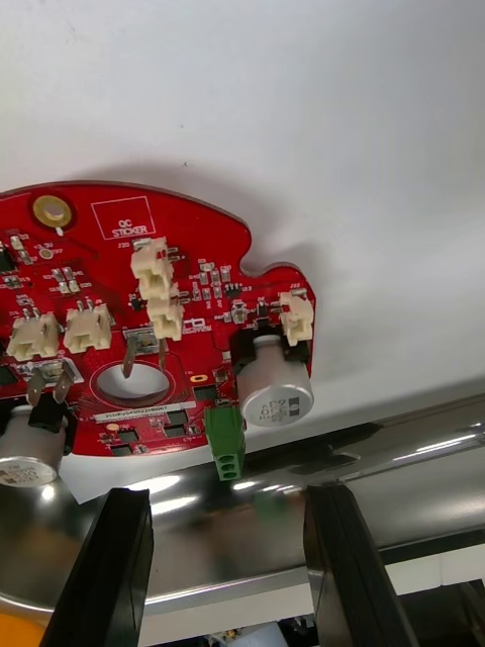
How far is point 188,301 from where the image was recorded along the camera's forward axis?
8.3 centimetres

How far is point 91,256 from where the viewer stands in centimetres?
7.3

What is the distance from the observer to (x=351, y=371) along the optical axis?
11.4 cm

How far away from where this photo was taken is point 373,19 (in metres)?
0.068

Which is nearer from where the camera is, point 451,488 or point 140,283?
point 140,283

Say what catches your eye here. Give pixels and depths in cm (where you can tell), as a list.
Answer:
- round red circuit board (153, 324)
- metal tray (403, 456): 11.9 cm

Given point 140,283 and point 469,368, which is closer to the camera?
point 140,283

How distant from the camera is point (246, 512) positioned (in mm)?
126

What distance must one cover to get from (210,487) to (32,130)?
0.112 metres

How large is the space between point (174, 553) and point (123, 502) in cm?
4.6

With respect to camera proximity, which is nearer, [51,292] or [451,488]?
[51,292]

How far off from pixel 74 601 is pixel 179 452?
2.32 inches

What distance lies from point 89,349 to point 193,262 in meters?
0.034

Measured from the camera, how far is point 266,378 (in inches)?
3.21

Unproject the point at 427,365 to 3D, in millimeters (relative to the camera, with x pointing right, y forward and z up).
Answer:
(57, 115, -15)

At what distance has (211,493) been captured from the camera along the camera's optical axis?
0.429 feet

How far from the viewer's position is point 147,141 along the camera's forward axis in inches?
2.99

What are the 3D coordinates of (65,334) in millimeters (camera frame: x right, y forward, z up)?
(-33, 79, -4)
